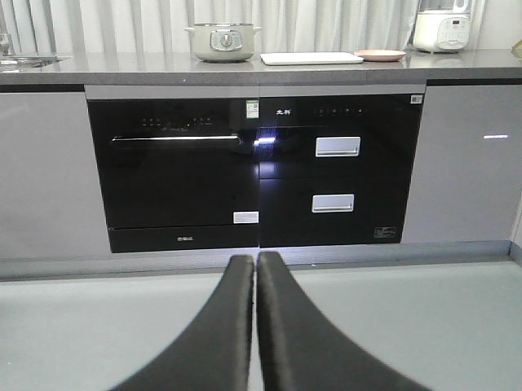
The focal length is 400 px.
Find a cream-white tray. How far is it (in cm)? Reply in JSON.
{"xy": [311, 57], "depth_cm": 162.4}
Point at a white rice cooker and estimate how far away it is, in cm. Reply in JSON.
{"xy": [440, 28], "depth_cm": 174.0}
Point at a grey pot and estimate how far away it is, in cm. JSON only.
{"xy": [222, 41], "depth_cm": 148.9}
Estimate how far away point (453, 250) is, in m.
1.720
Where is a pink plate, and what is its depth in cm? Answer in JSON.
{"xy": [381, 54], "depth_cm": 154.4}
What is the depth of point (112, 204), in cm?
152.5
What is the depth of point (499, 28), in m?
1.950
